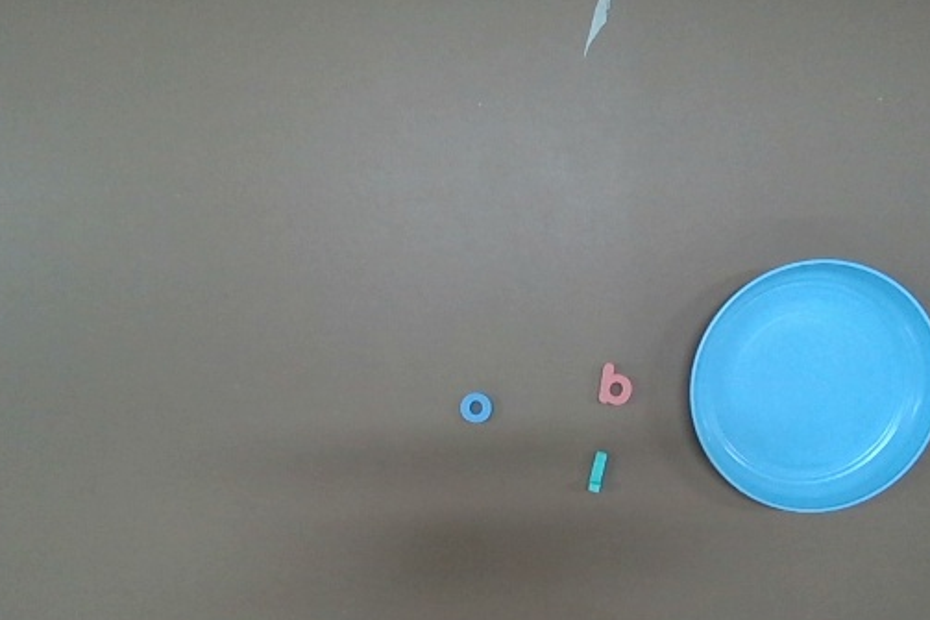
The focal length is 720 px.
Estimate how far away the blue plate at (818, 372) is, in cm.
56.8
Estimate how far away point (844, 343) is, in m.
0.57
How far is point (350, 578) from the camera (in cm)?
60.5
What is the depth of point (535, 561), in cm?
59.9
